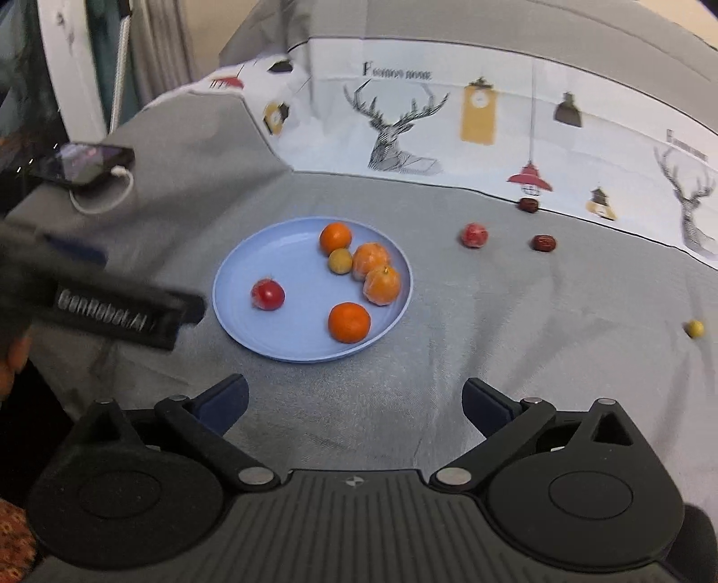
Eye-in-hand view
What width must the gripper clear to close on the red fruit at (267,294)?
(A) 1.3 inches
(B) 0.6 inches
A
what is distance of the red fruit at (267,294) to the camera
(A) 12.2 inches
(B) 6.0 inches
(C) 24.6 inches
A
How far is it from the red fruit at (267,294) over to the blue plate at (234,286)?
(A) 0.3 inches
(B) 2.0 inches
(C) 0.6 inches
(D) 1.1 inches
B
